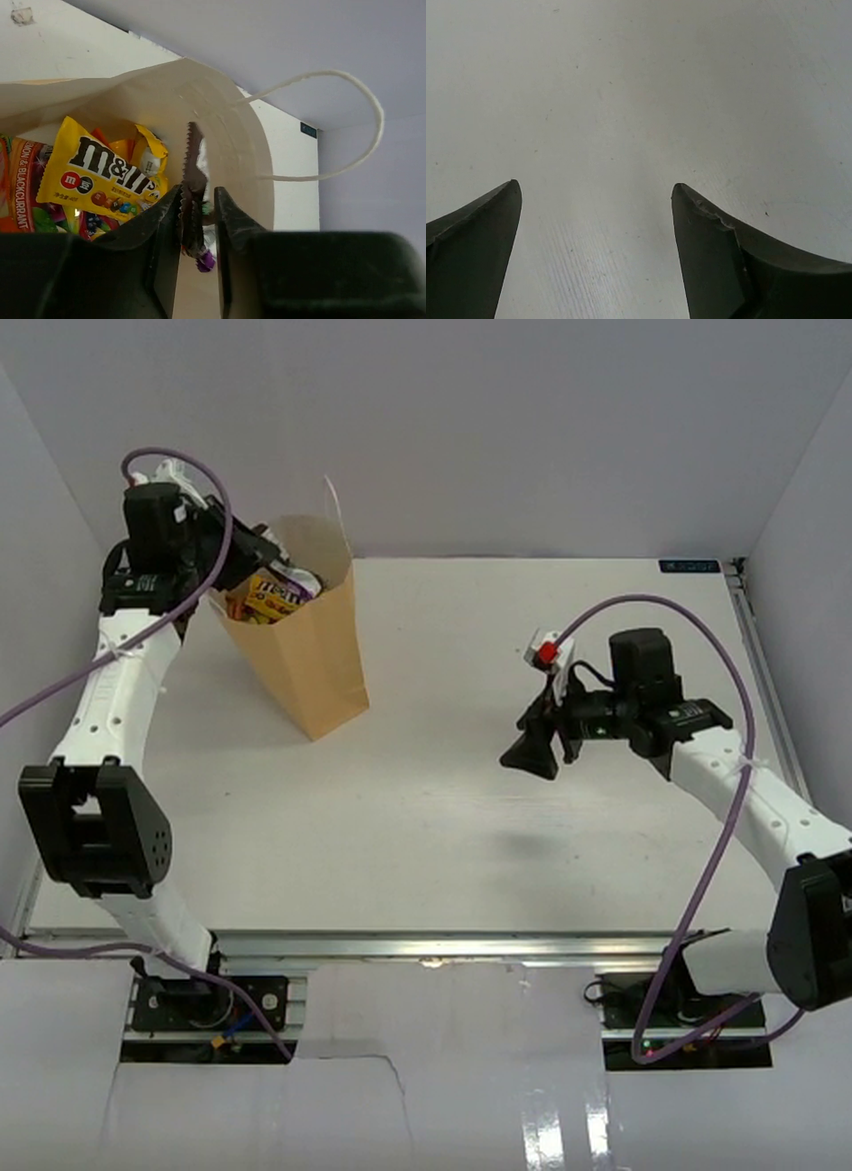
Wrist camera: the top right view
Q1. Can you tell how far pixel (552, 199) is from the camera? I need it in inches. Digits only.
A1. 12.3

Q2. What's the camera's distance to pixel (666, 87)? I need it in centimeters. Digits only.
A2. 32.0

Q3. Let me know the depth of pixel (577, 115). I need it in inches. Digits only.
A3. 12.7

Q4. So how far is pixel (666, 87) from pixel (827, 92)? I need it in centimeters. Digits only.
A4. 13.4

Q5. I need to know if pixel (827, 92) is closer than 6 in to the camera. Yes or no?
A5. No

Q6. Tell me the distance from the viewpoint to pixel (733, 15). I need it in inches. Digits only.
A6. 12.8

